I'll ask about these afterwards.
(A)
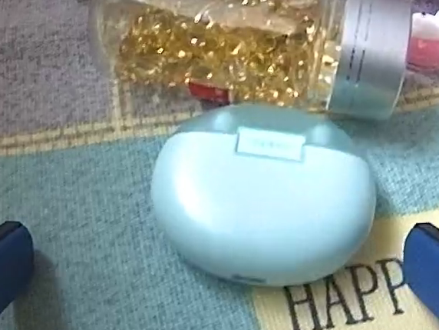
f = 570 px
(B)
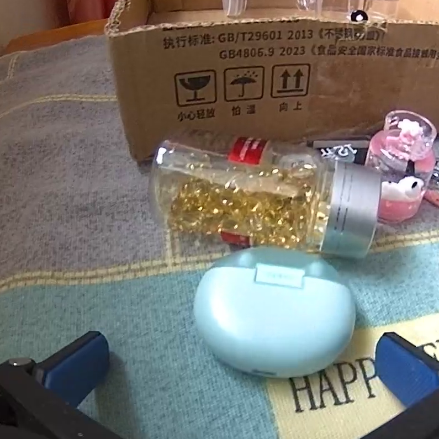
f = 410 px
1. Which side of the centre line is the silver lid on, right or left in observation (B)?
right
